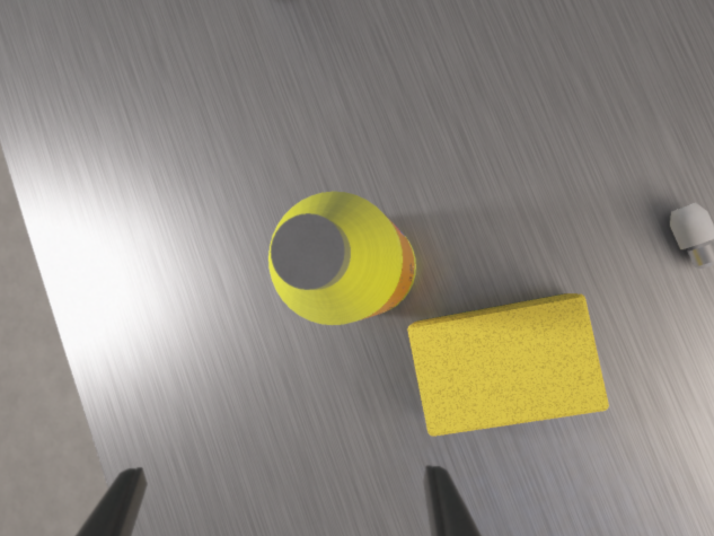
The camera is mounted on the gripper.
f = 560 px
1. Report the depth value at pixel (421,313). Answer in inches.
14.1 inches
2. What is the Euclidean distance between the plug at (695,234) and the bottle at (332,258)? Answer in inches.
8.7 inches
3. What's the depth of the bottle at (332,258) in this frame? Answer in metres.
0.218 metres
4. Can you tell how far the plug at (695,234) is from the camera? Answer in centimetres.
31.5 centimetres
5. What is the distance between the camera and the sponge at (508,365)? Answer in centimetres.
31.1 centimetres
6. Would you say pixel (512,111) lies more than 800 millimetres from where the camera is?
No
